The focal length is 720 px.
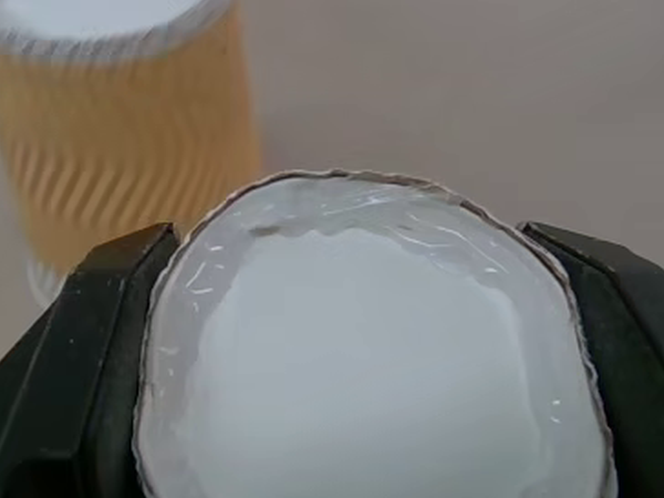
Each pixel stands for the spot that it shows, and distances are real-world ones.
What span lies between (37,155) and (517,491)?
0.371ft

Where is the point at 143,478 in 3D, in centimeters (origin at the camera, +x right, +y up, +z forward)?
(-1.6, -2.0, 6.3)

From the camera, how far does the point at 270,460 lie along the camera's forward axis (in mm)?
64

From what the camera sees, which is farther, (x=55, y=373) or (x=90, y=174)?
(x=90, y=174)

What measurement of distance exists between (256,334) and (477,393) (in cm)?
2.2

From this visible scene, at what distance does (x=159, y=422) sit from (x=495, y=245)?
0.039 m

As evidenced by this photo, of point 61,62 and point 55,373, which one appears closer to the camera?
point 55,373

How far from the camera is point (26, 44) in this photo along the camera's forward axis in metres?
0.125

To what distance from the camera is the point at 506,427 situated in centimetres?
6.6

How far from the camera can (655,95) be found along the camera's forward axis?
0.802 ft

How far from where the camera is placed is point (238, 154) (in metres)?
0.171

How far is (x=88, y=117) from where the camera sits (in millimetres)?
136

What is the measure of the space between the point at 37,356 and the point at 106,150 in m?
0.083

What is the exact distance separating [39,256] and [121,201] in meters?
0.027

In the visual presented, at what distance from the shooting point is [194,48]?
5.41 inches

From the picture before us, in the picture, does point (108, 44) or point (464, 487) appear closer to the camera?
point (464, 487)

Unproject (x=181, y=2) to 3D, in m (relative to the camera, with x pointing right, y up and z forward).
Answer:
(-0.029, 0.048, 0.136)

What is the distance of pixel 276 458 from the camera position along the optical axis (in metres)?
0.065

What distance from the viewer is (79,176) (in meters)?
0.144

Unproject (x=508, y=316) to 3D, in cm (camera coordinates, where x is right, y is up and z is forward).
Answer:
(1.7, -0.7, 7.3)
